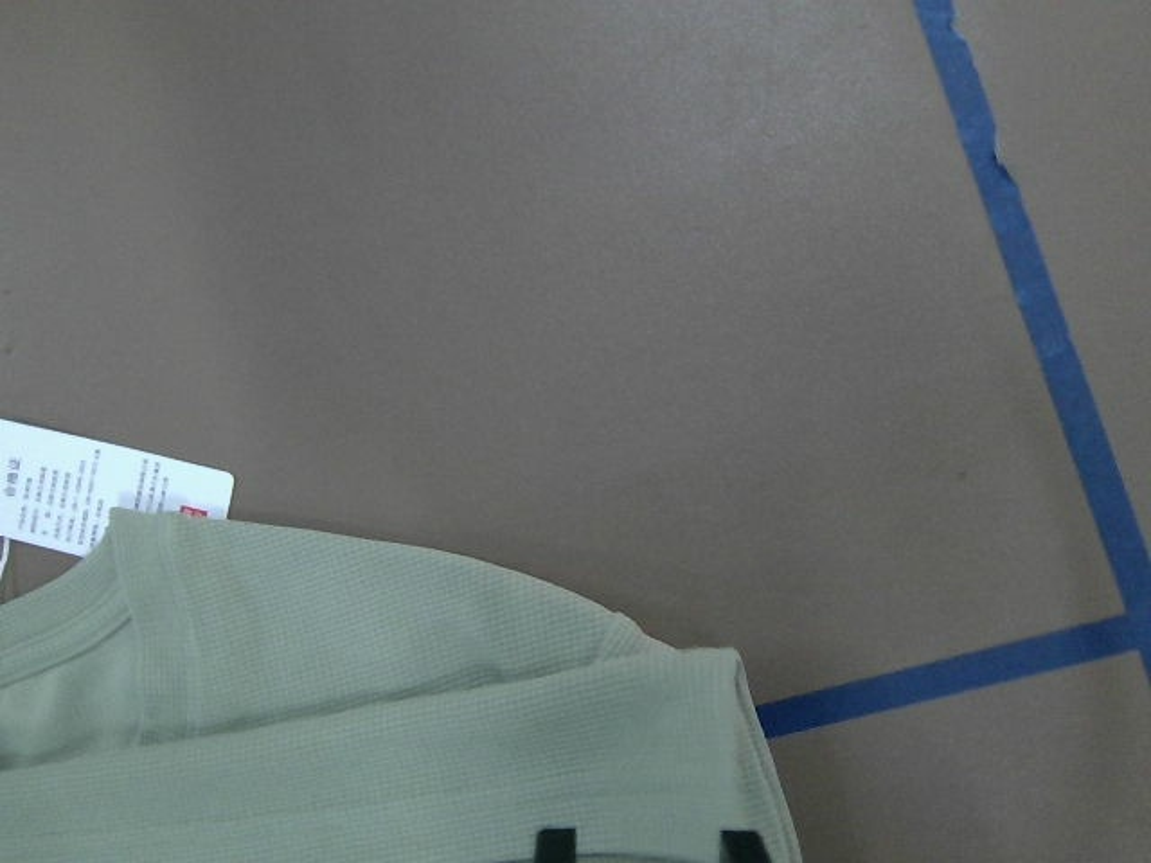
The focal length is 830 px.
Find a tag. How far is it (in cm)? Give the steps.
Pixel: (62, 480)
Opposite edges: (96, 544), (118, 446)
Size in pixels = √((118 − 96)² + (544 − 446)²) = 100 px
True size ≈ 3.5 cm
Distance = focal length × true size ÷ size in pixels = 830 × 3.5 ÷ 100 = 29.1 cm
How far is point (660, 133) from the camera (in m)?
0.252
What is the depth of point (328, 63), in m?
0.272
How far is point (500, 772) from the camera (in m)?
0.245
